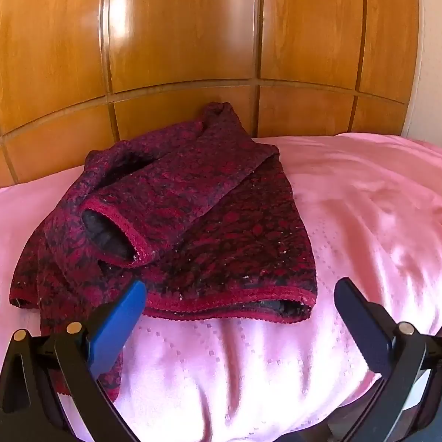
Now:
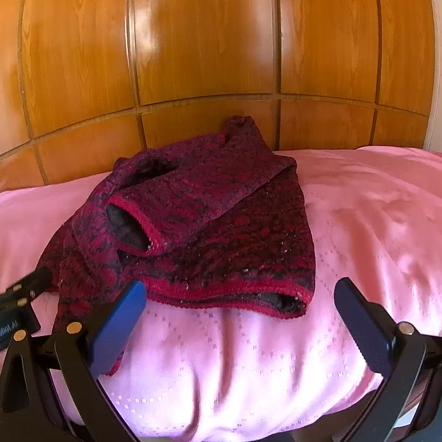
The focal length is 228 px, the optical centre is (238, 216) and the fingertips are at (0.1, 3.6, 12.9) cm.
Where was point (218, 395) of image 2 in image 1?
[227, 409]
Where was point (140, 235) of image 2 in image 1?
[123, 242]
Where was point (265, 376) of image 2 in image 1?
[274, 384]
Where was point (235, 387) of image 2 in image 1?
[244, 399]
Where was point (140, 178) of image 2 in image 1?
[116, 174]
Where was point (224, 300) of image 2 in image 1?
[223, 310]
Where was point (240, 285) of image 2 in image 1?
[242, 294]
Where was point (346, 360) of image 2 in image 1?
[351, 359]
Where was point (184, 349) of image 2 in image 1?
[185, 365]
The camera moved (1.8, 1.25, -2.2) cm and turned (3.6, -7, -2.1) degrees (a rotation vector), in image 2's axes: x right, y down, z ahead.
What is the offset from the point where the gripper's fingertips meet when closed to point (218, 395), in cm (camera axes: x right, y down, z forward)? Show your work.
Match in image 1: (227, 409)
Lens distortion: too large to triangulate
Depth by eye ≈ 14.2 cm
Right of the camera ≈ -1.6 cm
Down from the camera ≈ 14.5 cm
From the fingertips = (right, down, depth) − fingertips = (-1.6, 14.5, 14.2) − (0.1, 3.6, 12.9) = (-1.7, 10.9, 1.3) cm
Between the fingers? no
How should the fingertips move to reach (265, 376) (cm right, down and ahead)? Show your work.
Match in image 1: (274, 384)
Lens distortion: too large to triangulate
Depth by eye ≈ 15.2 cm
Right of the camera ≈ 2.2 cm
Down from the camera ≈ 13.0 cm
From the fingertips = (right, down, depth) − fingertips = (2.2, 13.0, 15.2) − (0.1, 3.6, 12.9) = (2.1, 9.4, 2.3) cm
Between the fingers? no
